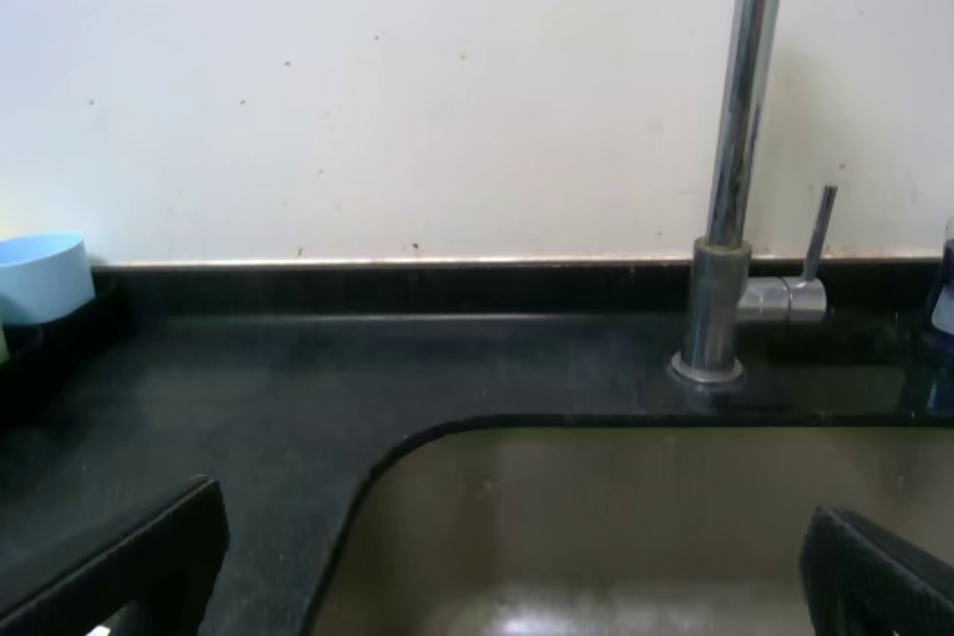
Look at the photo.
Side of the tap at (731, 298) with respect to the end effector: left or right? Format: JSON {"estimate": "right"}
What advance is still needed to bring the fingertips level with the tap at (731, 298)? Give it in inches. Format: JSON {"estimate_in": 12}
